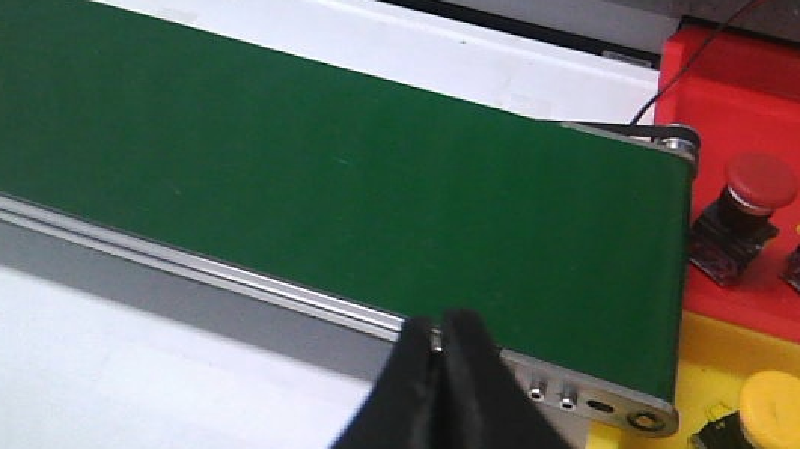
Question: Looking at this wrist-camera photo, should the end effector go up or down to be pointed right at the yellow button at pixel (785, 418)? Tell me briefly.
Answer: Down, in its own frame.

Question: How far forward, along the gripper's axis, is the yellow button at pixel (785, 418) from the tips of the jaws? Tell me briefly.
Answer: 15.1 centimeters from the fingertips.

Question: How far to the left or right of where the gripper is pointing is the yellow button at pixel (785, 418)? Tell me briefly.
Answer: Maybe 13.8 centimeters right.

